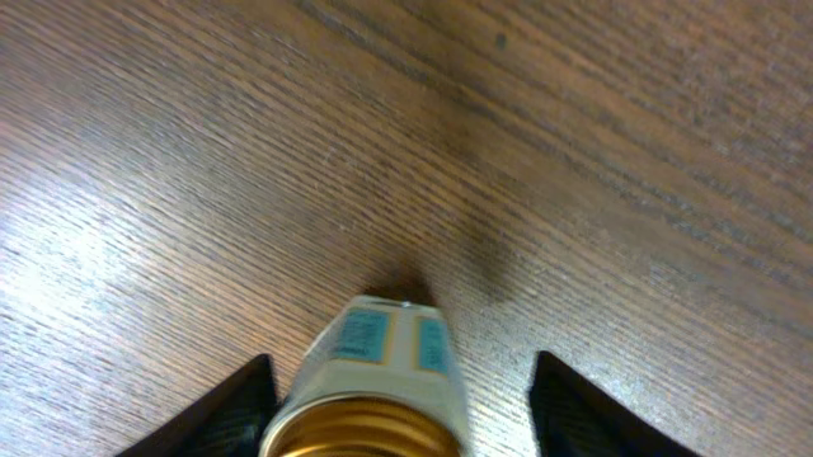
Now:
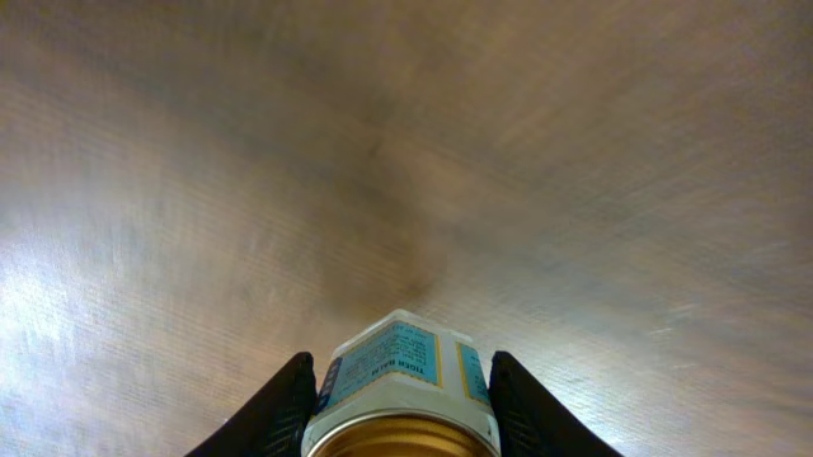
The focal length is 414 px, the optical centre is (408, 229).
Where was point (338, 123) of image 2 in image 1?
[445, 22]
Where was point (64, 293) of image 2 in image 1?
[98, 211]
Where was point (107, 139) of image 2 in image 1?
[158, 22]
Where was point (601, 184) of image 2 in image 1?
[778, 132]
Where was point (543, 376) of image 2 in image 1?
[655, 371]
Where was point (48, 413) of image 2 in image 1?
[76, 346]
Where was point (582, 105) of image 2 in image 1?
[774, 20]
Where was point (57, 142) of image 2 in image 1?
[100, 23]
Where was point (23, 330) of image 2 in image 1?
[53, 249]
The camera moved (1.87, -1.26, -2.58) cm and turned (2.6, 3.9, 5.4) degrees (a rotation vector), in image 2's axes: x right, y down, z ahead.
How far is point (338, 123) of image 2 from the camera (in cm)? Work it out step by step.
Match in image 1: (445, 22)
Lens distortion: small
Without the rotation = (445, 22) rotated by (-2.6, -3.9, -5.4) degrees = (398, 44)
Disparity in y = 44 - 123 = -79 px
Pixels from centre = 44 - 229 = -185 px
Depth = (focal length · move down - pixels from centre · move ahead) / disparity = (414 · (-1.26) - (-185) · (-2.58)) / (-79) = (-521.64 - 477.3) / (-79) = -998.94 / (-79) = 12.6 cm
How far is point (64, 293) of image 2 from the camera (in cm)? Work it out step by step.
Match in image 1: (98, 211)
Lens distortion: small
Without the rotation = (98, 211) rotated by (-2.6, -3.9, -5.4) degrees = (52, 262)
Disparity in y = 262 - 293 = -31 px
Pixels from centre = 262 - 229 = 33 px
Depth = (focal length · move down - pixels from centre · move ahead) / disparity = (414 · (-1.26) - 33 · (-2.58)) / (-31) = (-521.64 - (-85.14)) / (-31) = -436.5 / (-31) = 14.1 cm
